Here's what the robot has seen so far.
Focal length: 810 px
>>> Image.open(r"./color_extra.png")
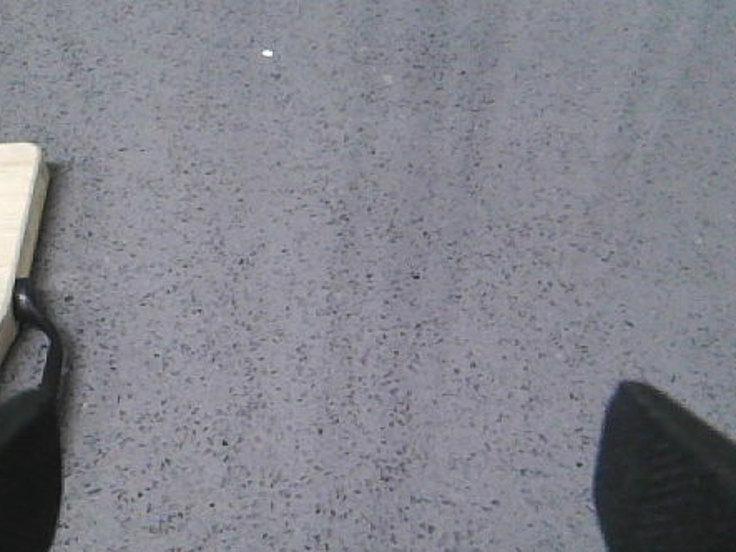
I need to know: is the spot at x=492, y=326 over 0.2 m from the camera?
yes

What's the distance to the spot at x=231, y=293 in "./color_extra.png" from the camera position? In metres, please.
That's 0.345 m.

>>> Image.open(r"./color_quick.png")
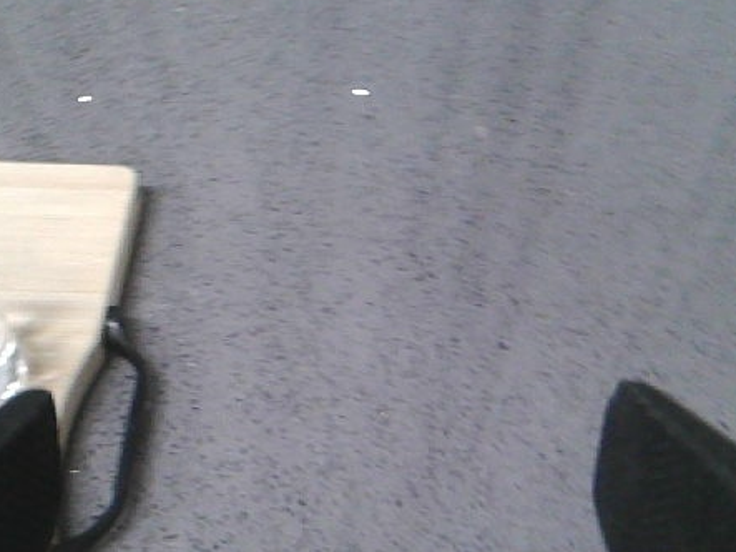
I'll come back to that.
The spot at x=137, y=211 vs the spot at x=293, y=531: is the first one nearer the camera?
no

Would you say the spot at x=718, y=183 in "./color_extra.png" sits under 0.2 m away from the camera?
no

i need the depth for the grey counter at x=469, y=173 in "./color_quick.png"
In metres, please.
The camera is 0.420 m from the grey counter at x=469, y=173 in "./color_quick.png".

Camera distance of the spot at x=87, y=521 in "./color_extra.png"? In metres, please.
Close to 0.280 m.

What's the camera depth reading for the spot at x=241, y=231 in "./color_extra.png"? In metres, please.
0.368 m from the camera.

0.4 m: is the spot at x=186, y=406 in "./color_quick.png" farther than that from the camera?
no

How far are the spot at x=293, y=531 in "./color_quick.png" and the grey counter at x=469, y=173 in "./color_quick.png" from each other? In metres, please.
My estimate is 0.207 m.

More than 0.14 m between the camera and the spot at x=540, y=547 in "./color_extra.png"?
yes

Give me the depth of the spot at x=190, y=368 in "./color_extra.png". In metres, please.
It's about 0.321 m away.

